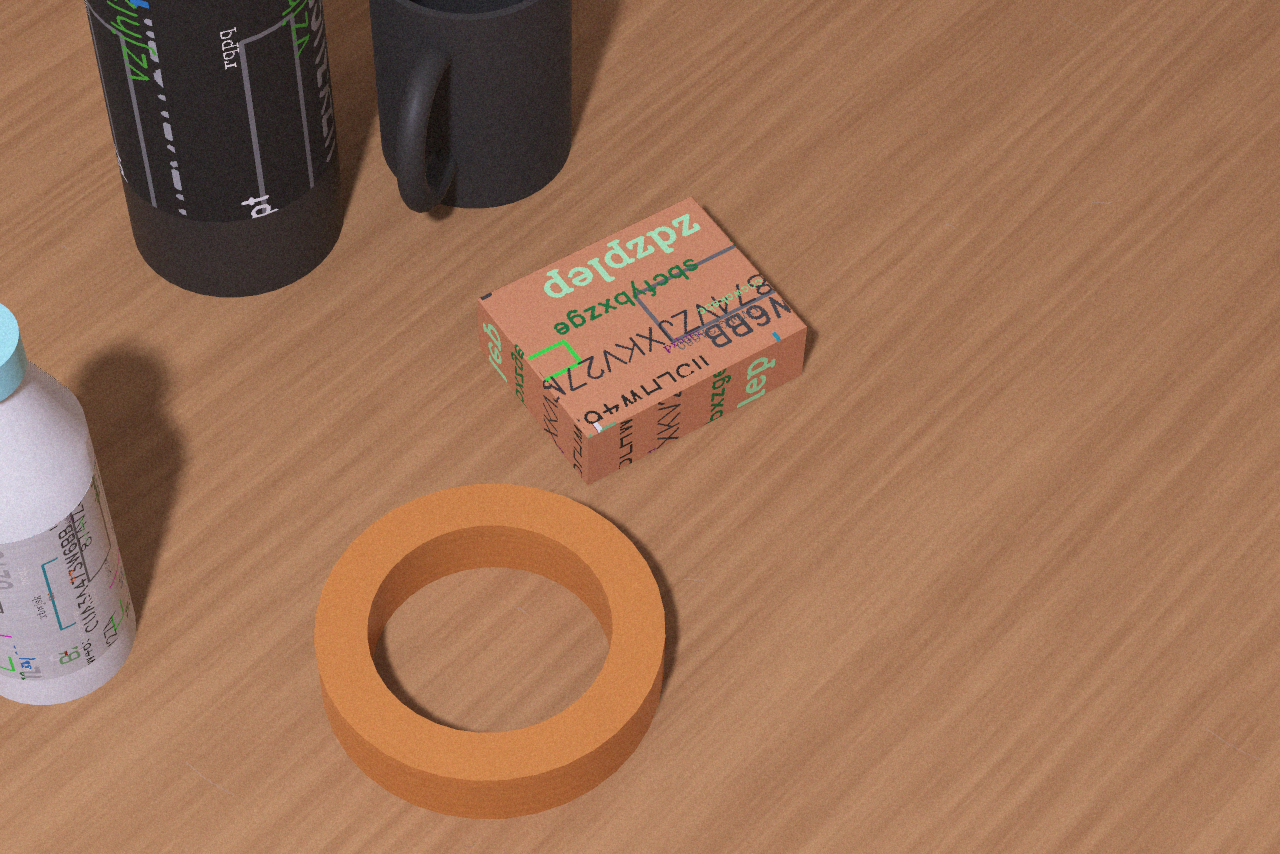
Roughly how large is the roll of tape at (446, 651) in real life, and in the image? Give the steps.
True size ≈ 10.7 cm
Edge pixels: (316, 651), (664, 651)
Apparent size = 664 - 316 = 348 px
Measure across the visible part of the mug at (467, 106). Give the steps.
True size ≈ 6.9 cm
Edge pixels: (378, 106), (571, 106)
Apparent size = 571 - 378 = 193 px
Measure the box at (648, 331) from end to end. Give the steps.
True size ≈ 9.2 cm
Edge pixels: (520, 398), (760, 274)
Apparent size = sqrt((760 - 520)^2 + (398 - 274)^2) = 270 px
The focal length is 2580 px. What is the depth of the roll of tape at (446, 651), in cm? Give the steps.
Distance from the camera = focal length * true size / apparent size = 2580 * 10.7 / 348 = 79.3 cm
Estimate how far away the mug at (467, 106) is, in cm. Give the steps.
Distance from the camera = focal length * true size / apparent size = 2580 * 6.9 / 193 = 92.2 cm
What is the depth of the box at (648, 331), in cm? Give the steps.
Distance from the camera = focal length * true size / apparent size = 2580 * 9.2 / 270 = 87.9 cm
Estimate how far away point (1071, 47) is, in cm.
99.1
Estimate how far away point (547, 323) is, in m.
0.868
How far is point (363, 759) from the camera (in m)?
0.787
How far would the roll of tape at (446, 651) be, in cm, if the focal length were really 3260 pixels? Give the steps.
Distance from the camera = focal length * true size / apparent size = 3260 * 10.7 / 348 = 100.2 cm
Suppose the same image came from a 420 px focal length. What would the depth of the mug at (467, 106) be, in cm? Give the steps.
Distance from the camera = focal length * true size / apparent size = 420 * 6.9 / 193 = 15.0 cm
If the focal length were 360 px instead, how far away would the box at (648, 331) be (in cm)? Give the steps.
Distance from the camera = focal length * true size / apparent size = 360 * 9.2 / 270 = 12.3 cm
